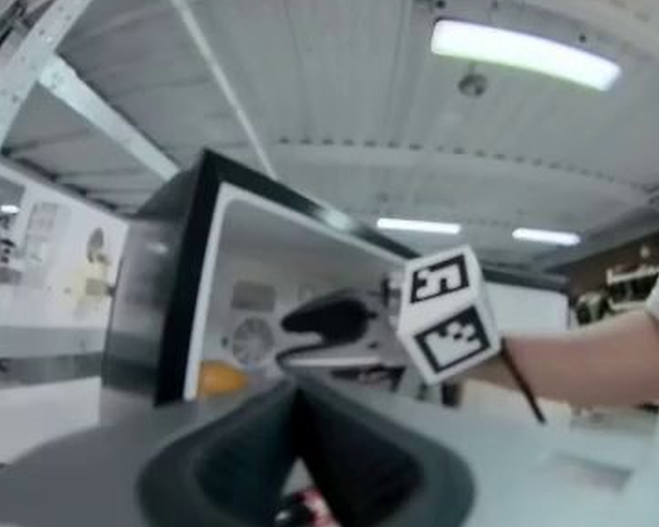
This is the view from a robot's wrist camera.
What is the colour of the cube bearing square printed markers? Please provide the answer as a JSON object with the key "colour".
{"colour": "white"}
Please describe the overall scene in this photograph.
The photograph shows an indoor space with a pale, ridged ceiling and bright elongated lights, viewed past dark gripper fingers in the foreground. A large open compartment with a dark outer frame and a light interior stands in the middle. On the right, a person's arm extends into view beside a cube bearing black-and-white square markers.
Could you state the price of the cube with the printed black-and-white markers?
The price of the cube cannot be determined from the photograph.
depth of the spot at column 281, row 280
Round it. Spell it out.
forty-nine centimetres
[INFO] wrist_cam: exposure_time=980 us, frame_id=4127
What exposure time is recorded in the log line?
980 us
